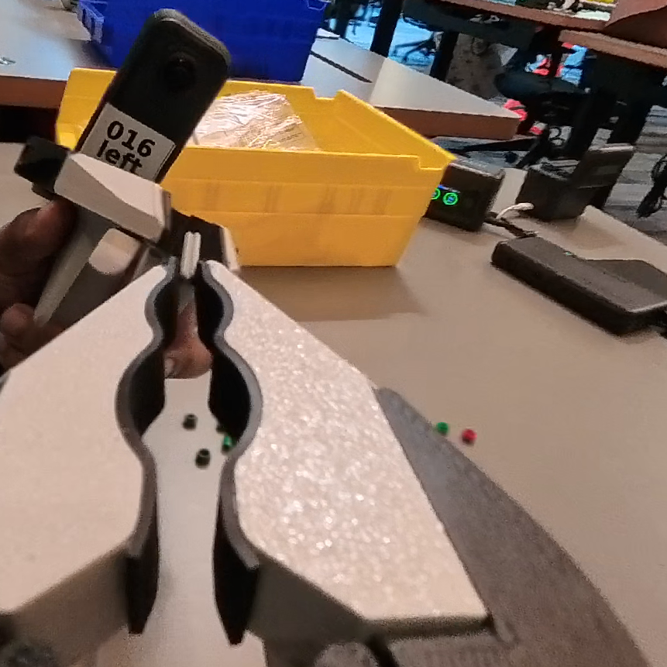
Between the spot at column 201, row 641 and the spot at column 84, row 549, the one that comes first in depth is the spot at column 84, row 549.
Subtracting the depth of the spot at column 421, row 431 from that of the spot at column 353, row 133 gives 54.3 cm.
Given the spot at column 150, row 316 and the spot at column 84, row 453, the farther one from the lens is the spot at column 150, row 316.
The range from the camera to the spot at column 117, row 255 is 18.1 cm.
